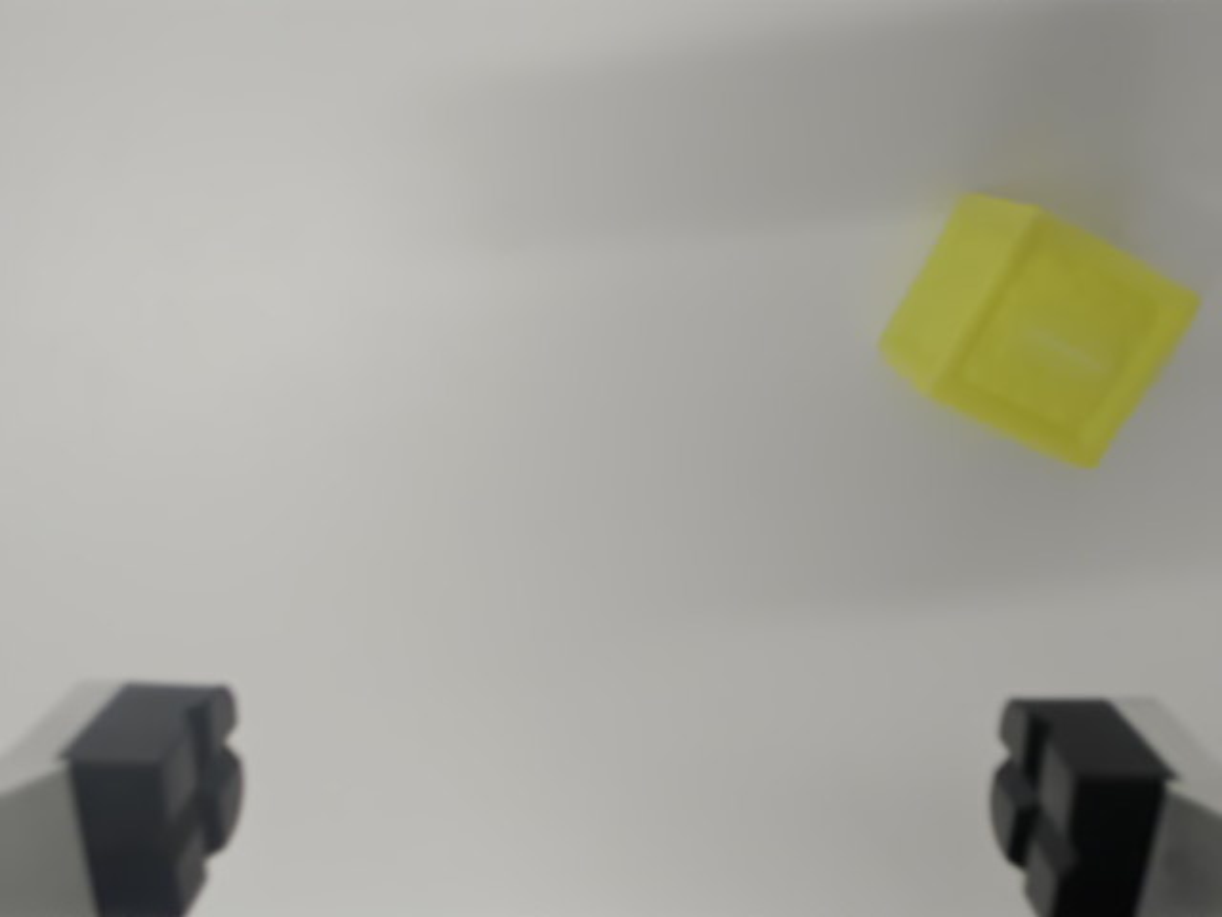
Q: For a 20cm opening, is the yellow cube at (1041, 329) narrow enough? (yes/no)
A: yes
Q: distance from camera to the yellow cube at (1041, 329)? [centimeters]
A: 25.4cm
